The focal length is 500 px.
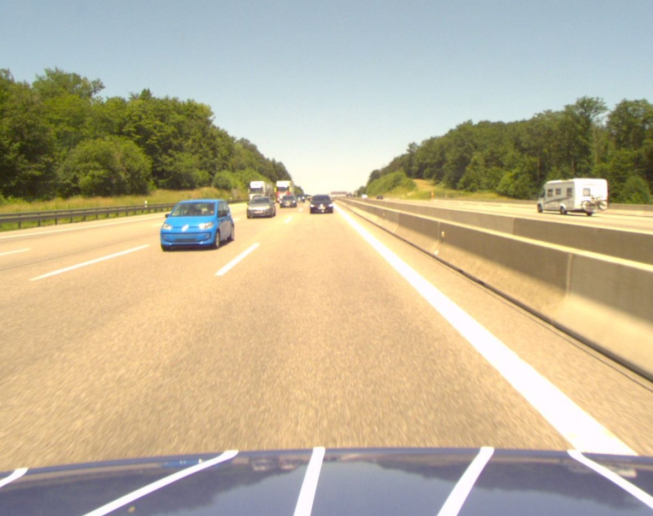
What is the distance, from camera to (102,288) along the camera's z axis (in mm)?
9319

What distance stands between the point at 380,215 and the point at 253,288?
14438mm

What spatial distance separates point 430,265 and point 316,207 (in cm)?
2641

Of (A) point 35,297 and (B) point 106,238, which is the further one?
(B) point 106,238

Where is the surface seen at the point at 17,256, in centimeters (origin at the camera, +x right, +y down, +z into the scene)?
(-930, -9, 1482)

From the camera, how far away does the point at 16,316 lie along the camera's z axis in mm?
7383

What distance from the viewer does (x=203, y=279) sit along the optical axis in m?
9.97

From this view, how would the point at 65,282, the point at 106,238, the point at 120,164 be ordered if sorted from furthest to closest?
the point at 120,164 > the point at 106,238 > the point at 65,282

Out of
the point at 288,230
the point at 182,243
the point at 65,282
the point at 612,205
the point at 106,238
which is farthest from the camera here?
the point at 612,205

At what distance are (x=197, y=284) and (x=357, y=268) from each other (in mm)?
3404

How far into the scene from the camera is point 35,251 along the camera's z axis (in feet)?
52.7

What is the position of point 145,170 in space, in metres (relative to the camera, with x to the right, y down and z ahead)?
(-28.92, -13.97, 77.10)

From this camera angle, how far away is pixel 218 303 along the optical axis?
781 cm

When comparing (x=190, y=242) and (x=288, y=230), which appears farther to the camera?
(x=288, y=230)

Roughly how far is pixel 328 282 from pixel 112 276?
489 centimetres

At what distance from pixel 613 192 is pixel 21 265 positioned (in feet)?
107

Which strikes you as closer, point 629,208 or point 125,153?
point 629,208

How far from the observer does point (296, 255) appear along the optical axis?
13.3 metres

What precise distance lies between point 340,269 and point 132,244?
995cm

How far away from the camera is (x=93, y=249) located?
16.0 metres

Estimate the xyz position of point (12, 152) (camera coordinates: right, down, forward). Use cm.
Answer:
(-3475, -1174, 5326)

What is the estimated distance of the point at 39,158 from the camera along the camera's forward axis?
57.7 meters

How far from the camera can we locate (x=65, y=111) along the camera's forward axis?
76.0 meters
